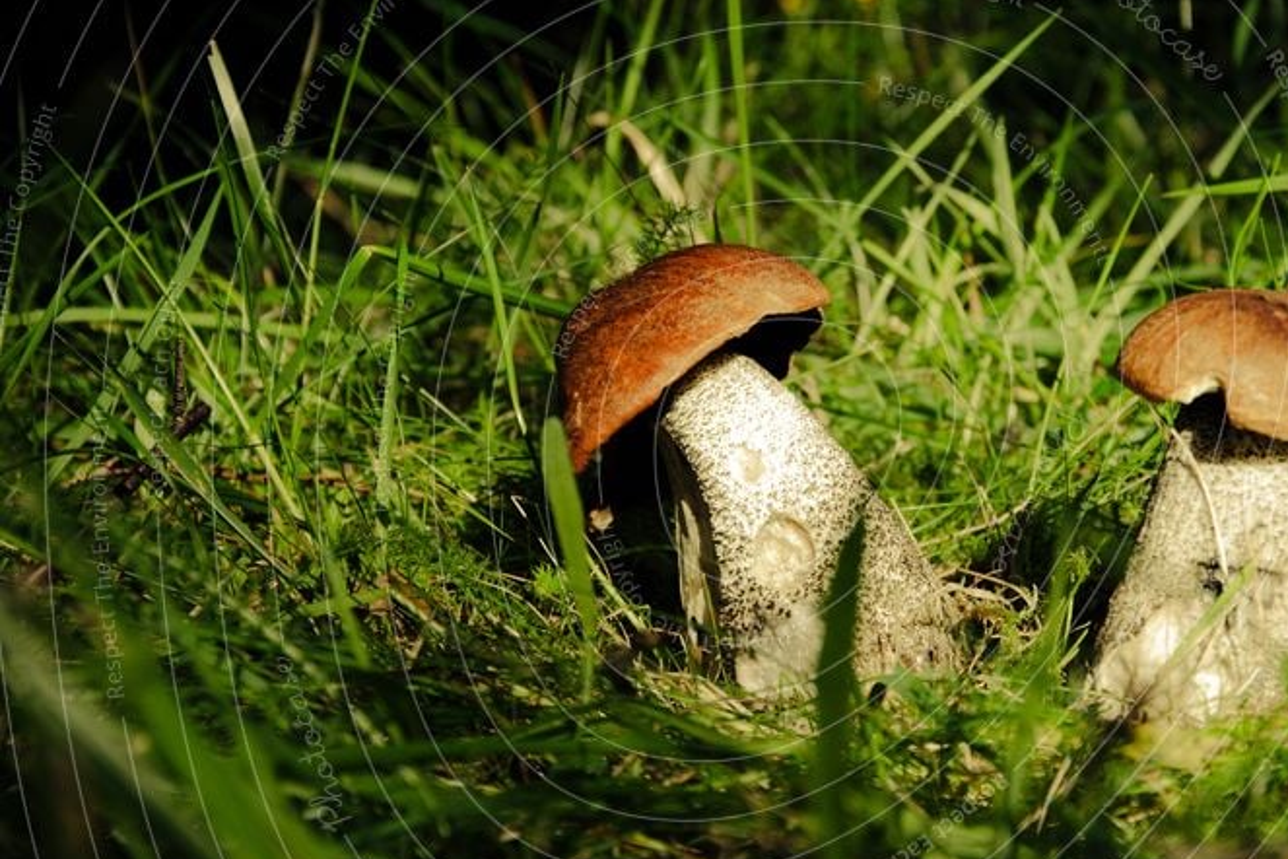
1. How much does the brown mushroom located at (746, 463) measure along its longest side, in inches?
5.3
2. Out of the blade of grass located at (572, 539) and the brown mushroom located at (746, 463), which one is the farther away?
brown mushroom
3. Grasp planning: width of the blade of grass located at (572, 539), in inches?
0.3
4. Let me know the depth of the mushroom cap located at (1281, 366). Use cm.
48.6
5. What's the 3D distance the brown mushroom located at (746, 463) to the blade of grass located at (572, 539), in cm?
10.0
